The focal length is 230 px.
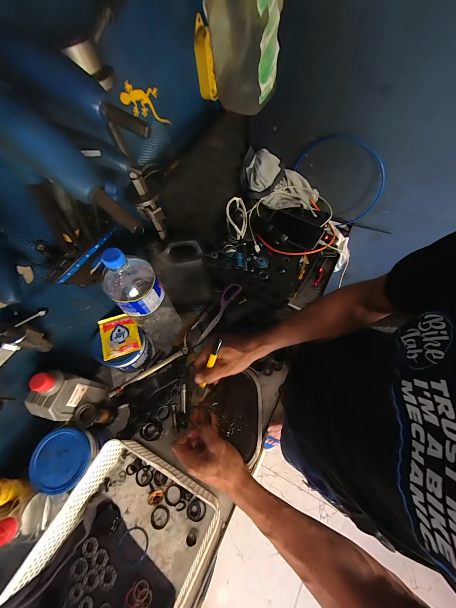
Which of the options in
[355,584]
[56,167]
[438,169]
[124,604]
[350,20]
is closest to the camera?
[56,167]

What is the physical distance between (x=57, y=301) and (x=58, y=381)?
0.14 metres

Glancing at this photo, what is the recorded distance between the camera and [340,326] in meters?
0.42

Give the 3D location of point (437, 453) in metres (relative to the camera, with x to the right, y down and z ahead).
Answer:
(0.183, 0.131, 0.190)

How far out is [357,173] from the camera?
2.013 feet

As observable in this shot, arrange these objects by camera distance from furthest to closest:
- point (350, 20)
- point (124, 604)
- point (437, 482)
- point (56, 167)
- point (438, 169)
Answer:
point (438, 169), point (124, 604), point (350, 20), point (437, 482), point (56, 167)

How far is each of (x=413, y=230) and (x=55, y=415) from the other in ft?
3.26

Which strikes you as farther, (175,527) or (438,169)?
(438,169)

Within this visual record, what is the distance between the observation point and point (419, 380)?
21.4 centimetres

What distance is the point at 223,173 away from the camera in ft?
2.07

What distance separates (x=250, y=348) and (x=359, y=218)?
1.829 feet

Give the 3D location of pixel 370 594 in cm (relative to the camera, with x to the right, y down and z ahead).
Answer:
(16.7, 34.2, 25.2)

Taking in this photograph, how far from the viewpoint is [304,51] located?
0.36 meters

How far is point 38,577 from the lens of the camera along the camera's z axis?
0.38 meters

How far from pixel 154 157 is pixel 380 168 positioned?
538 millimetres

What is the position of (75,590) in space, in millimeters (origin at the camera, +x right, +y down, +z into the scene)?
(-264, 499, 386)

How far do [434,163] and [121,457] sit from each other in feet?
3.22

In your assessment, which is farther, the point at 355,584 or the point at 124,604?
the point at 124,604

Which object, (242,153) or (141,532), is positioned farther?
(242,153)

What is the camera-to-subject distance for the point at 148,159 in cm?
47.8

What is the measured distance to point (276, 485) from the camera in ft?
3.64

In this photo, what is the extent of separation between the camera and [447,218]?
0.65m

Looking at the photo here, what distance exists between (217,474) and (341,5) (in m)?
0.62
